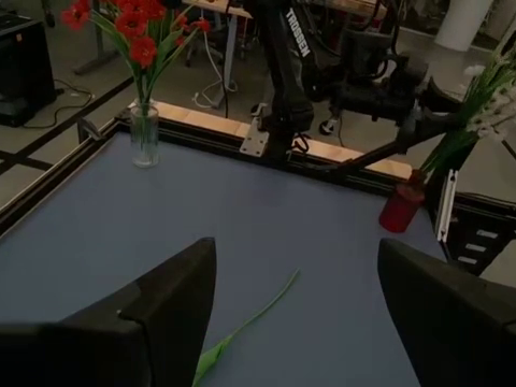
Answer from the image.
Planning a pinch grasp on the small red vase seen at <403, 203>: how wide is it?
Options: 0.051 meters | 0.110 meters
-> 0.051 meters
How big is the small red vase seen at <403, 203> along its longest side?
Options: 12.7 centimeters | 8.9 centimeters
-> 12.7 centimeters
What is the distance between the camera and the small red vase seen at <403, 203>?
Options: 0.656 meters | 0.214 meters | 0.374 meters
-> 0.656 meters
